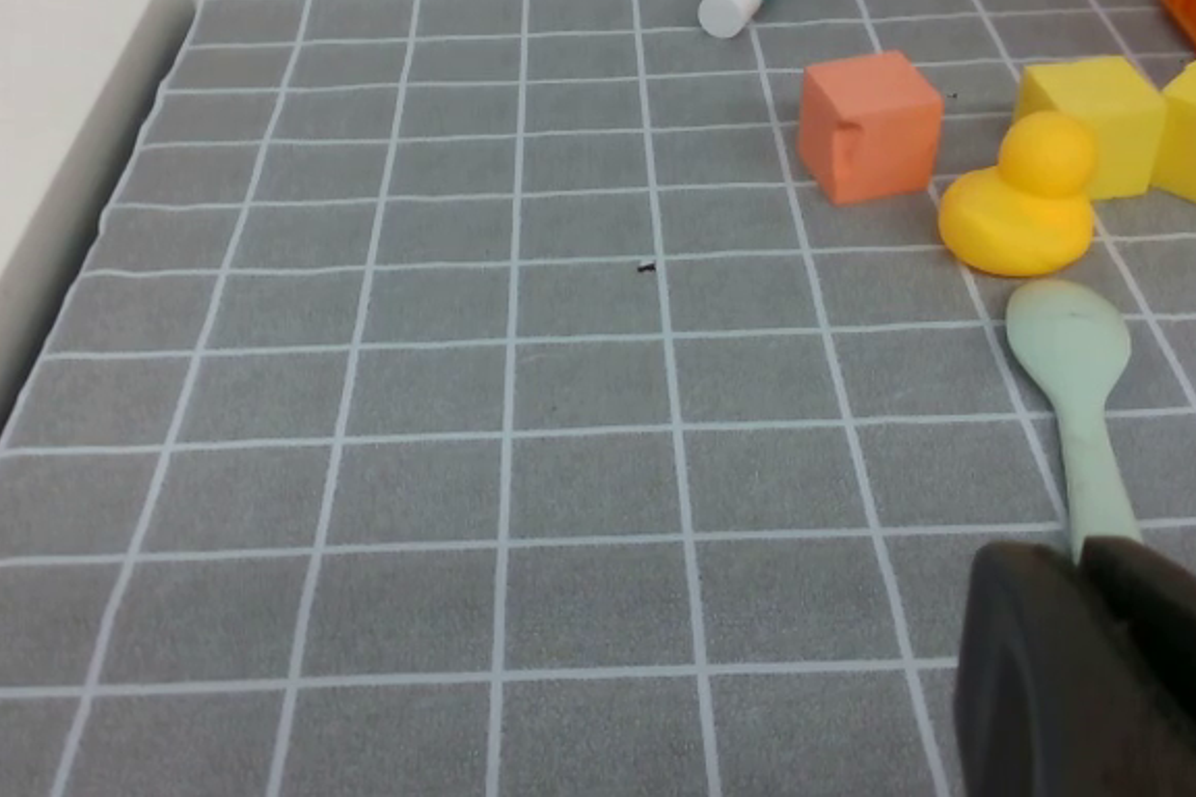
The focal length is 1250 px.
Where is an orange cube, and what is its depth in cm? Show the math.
Location: (873, 117)
Endpoints: (798, 139), (942, 116)
Span in the image = √((942 − 798)² + (139 − 116)²) = 146 px
True span ≈ 5.3 cm
Distance from the camera = focal length × true span / span in the image = 1250 × 5.3 / 146 = 45.4 cm
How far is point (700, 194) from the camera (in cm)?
46.1
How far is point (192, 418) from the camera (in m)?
0.38
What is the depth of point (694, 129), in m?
0.49
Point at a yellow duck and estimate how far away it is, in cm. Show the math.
Location: (1016, 216)
Endpoints: (1017, 123), (1017, 275)
Span in the image = 275 − 123 = 152 px
True span ≈ 5.1 cm
Distance from the camera = focal length × true span / span in the image = 1250 × 5.1 / 152 = 41.9 cm
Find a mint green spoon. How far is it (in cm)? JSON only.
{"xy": [1070, 341], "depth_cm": 38.5}
